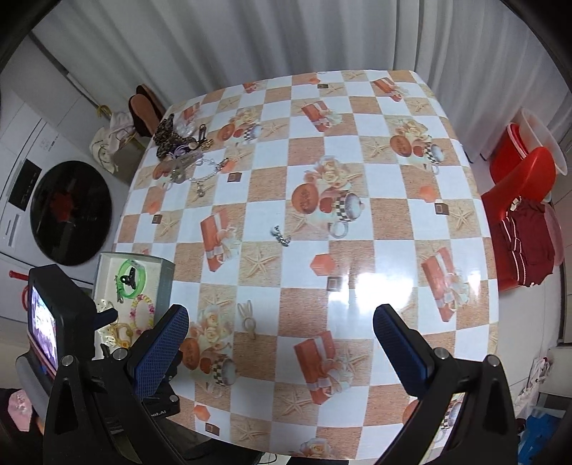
At which pixel can you see the table, and how far away, in mm? (Use "none" if it's out of view.)
Answer:
x=357, y=150, 334 mm
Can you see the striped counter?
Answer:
Nope
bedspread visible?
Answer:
Nope
